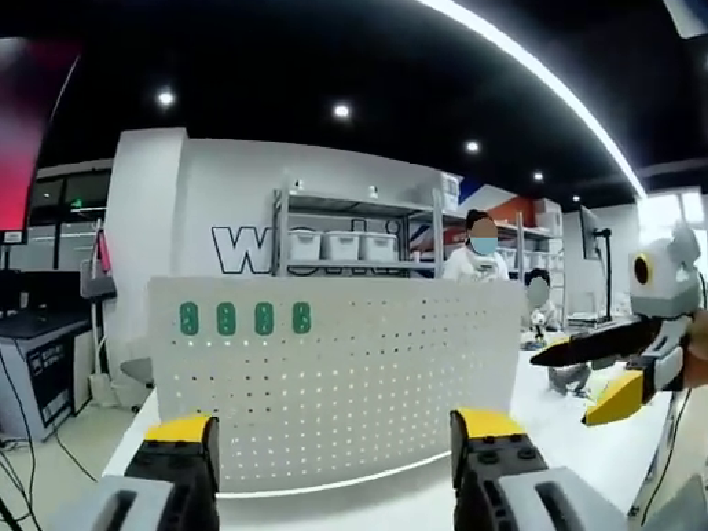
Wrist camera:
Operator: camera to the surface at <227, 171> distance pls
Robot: I'd estimate 2.601m.
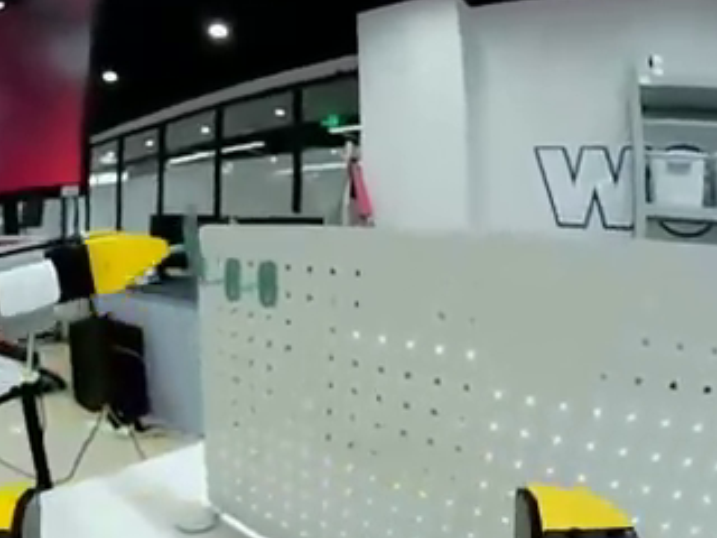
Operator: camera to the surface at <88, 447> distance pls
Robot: I'd estimate 2.046m.
